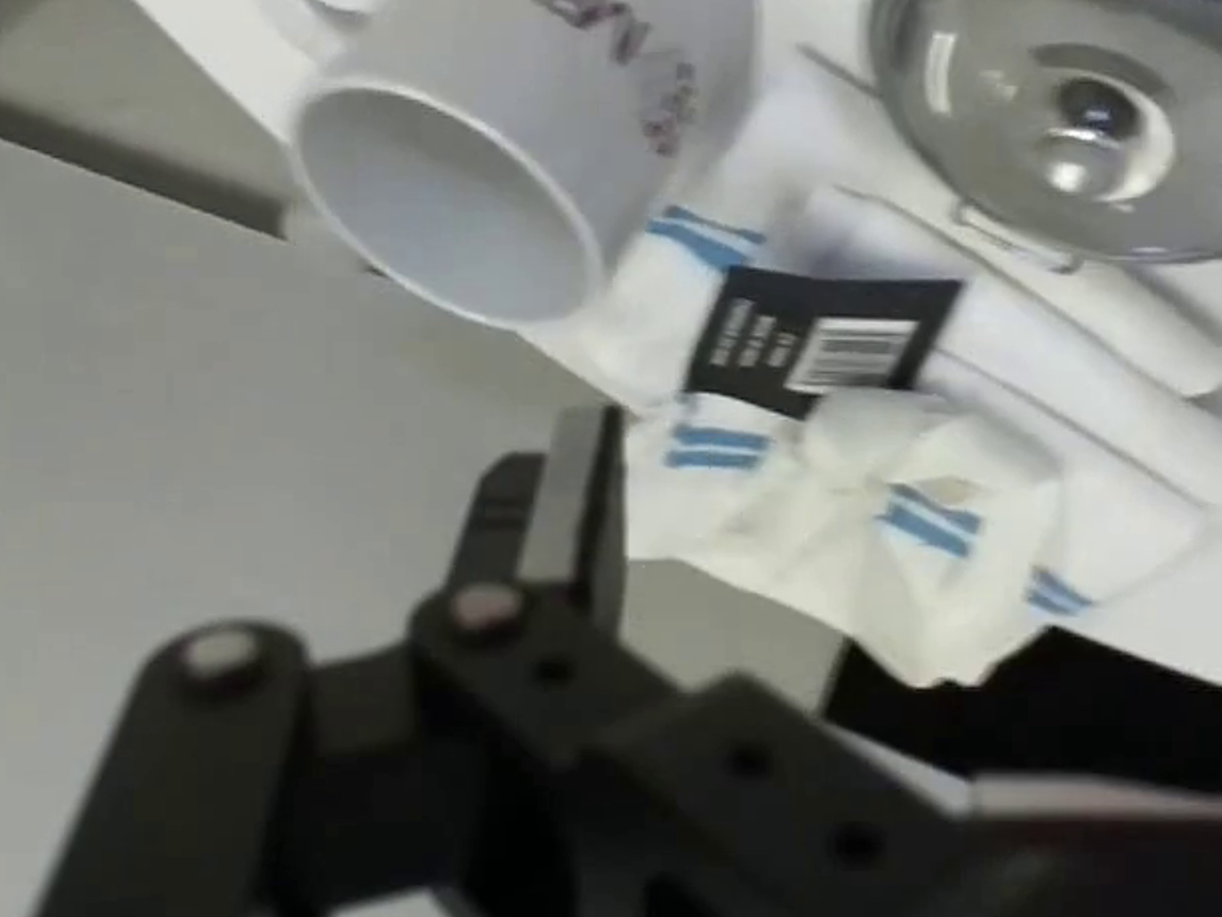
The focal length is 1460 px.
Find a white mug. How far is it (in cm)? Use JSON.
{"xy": [542, 70], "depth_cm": 30.9}
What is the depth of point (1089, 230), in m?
0.318
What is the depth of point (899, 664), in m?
0.458
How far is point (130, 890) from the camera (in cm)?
8.5
